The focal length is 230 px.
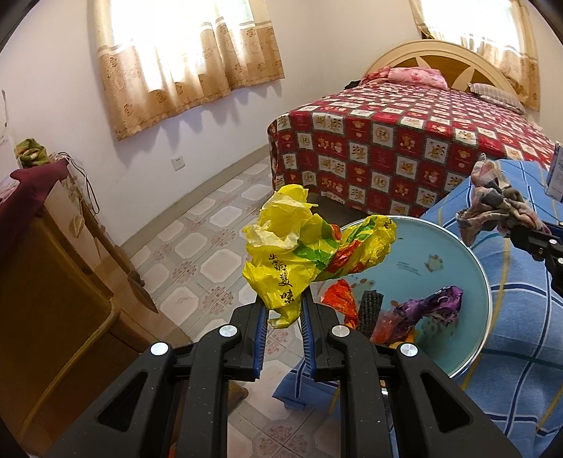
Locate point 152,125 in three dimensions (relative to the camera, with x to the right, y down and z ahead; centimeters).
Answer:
(-79.1, -63.5, 111.1)

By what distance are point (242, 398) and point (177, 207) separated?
133.7cm

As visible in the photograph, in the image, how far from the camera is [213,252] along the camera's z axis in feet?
3.91

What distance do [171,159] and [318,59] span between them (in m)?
2.15

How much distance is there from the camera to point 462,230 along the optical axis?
0.13 metres

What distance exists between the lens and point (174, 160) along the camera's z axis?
1.40 m

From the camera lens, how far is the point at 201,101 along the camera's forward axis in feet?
4.23

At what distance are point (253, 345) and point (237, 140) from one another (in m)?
1.91

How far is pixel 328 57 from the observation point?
2.20m

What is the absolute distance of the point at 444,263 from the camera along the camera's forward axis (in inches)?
9.64

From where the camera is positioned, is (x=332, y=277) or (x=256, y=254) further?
(x=332, y=277)

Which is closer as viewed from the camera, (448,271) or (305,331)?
(305,331)

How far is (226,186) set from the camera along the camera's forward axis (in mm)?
1763

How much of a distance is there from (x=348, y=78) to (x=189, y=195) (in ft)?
7.63

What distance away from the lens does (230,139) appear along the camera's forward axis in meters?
1.72

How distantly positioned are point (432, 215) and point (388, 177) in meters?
0.44

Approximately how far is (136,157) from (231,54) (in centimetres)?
99.1

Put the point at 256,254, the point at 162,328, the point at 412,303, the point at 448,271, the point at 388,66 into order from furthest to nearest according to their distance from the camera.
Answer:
the point at 388,66 → the point at 162,328 → the point at 412,303 → the point at 448,271 → the point at 256,254

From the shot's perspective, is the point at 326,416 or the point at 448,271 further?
the point at 326,416

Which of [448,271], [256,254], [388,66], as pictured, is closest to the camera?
[256,254]

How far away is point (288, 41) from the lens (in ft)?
5.68

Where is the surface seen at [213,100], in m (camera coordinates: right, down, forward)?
(-0.488, -0.920, 1.370)

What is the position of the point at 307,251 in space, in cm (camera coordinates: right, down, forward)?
(1.3, 1.1, 11.2)
